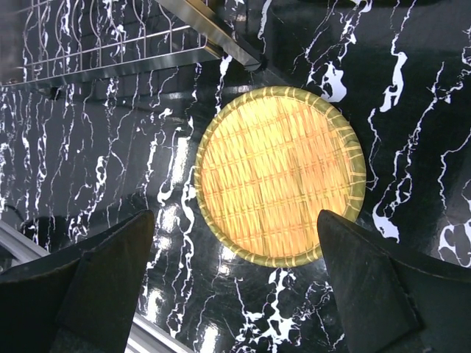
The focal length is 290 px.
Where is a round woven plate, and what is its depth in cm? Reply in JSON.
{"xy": [280, 159], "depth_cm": 29.2}
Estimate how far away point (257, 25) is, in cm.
30.9
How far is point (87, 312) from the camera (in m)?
0.085
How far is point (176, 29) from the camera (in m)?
0.357
